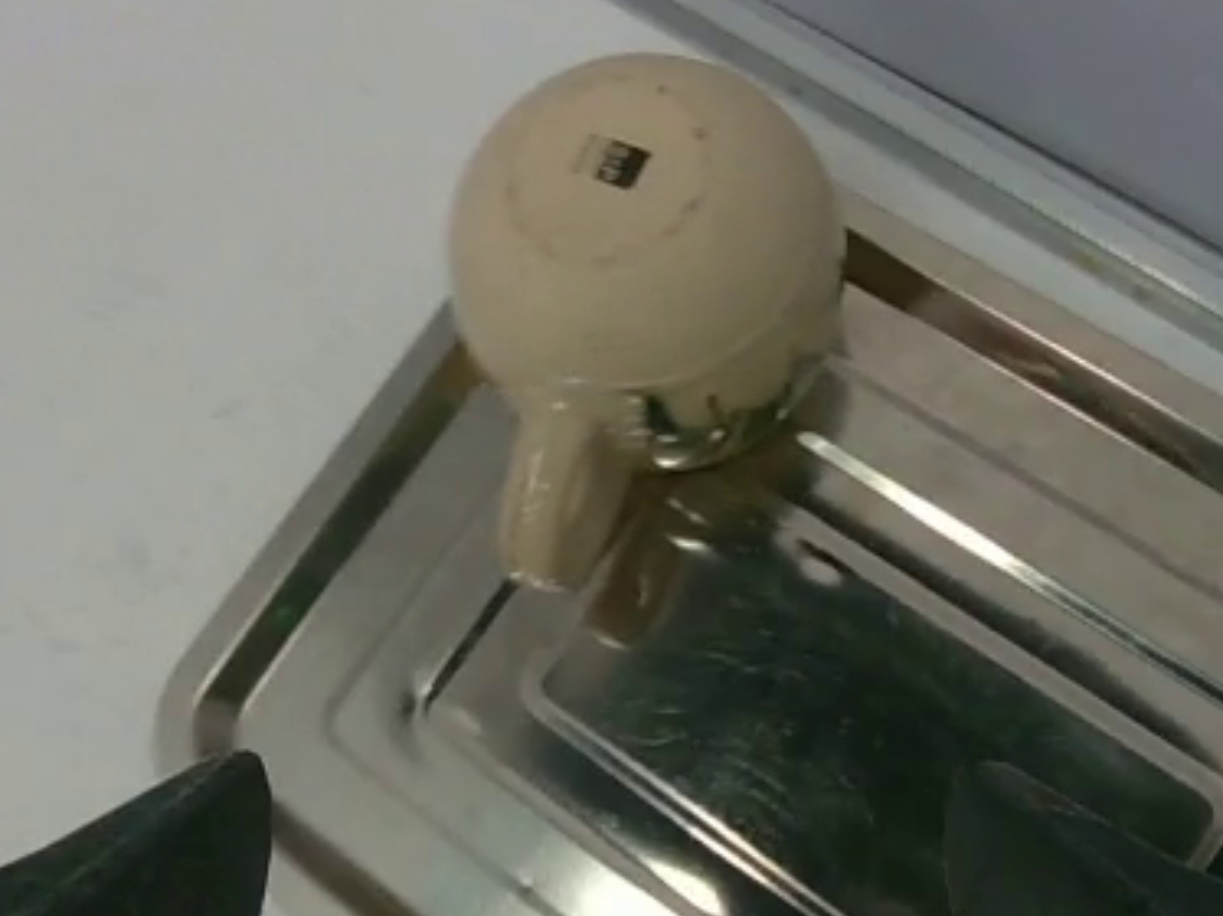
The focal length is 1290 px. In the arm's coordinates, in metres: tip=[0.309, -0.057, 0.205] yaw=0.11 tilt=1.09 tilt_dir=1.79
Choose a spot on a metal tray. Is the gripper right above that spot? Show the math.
Metal tray: pixel (619, 819)
Going straight down, the gripper lands at: (764, 857)
Error right in the image: about -0.040 m
Error up in the image: about 0.009 m
Image right, in the arm's axes = (cos(yaw), sin(yaw)) = (cos(0.11), sin(0.11)) = (0.994, 0.110)
Image up, in the arm's axes = (-sin(yaw), cos(yaw)) = (-0.110, 0.994)
Move = error right * image right + error up * image up = -0.040 * (0.994, 0.110) + 0.009 * (-0.110, 0.994) = (-0.041, 0.005) m
New position = tip + move = (0.309, -0.057) + (-0.041, 0.005) = (0.268, -0.052) m
Length of the move = sqrt((-0.041)^2 + 0.005^2) = 0.041 m
Lined up (within 0.02 m)? 0.041 >= 0.02, so no
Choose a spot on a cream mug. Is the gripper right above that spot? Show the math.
Cream mug: pixel (649, 214)
Going straight down, the gripper lands at: (764, 857)
Error right in the image: about -0.017 m
Error up in the image: about 0.141 m
Image right, in the arm's axes = (cos(yaw), sin(yaw)) = (cos(0.11), sin(0.11)) = (0.994, 0.110)
Image up, in the arm's axes = (-sin(yaw), cos(yaw)) = (-0.110, 0.994)
Move = error right * image right + error up * image up = -0.017 * (0.994, 0.110) + 0.141 * (-0.110, 0.994) = (-0.032, 0.138) m
New position = tip + move = (0.309, -0.057) + (-0.032, 0.138) = (0.277, 0.081) m
Length of the move = sqrt((-0.032)^2 + 0.138^2) = 0.142 m
Lined up (within 0.02 m)? 0.142 >= 0.02, so no
